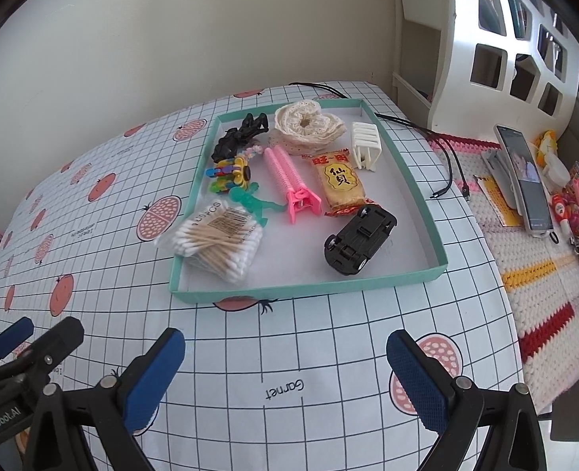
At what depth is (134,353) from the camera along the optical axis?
179 millimetres

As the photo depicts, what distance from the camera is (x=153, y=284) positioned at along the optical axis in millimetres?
220

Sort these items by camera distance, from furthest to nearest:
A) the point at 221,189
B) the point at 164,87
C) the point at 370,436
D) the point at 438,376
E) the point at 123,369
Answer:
the point at 164,87
the point at 221,189
the point at 123,369
the point at 370,436
the point at 438,376

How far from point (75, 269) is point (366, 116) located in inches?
19.09

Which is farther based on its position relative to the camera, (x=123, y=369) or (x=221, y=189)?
(x=221, y=189)

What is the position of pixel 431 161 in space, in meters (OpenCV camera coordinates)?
(0.190, -0.103, 0.277)

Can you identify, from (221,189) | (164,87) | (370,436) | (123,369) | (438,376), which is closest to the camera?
(438,376)

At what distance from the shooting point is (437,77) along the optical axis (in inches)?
11.63

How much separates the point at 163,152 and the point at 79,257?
22.2 centimetres

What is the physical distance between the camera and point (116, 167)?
1.249 ft

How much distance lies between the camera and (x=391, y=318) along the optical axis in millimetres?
177

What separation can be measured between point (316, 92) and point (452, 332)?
0.451m

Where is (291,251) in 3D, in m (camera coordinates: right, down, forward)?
(0.002, 0.014, 0.221)

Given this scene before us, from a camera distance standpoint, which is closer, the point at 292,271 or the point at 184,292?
the point at 184,292

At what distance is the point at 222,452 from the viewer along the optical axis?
0.414 feet

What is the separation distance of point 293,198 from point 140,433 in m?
0.267

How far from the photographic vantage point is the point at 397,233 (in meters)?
0.219

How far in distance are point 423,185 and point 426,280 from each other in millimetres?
128

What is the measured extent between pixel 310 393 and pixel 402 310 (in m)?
0.100

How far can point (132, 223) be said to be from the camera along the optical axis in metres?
0.277

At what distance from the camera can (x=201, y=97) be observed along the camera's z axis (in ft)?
1.703

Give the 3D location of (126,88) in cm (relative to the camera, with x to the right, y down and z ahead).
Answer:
(-41.6, -39.9, 44.3)
